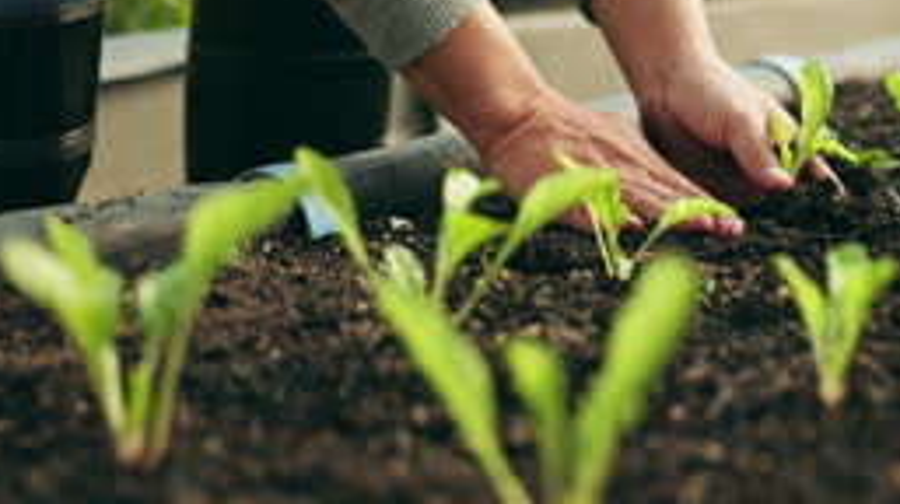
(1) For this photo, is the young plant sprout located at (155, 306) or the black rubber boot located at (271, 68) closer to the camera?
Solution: the young plant sprout
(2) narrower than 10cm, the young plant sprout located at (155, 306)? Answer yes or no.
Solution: yes
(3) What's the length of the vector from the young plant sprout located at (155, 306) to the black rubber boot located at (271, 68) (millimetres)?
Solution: 698mm
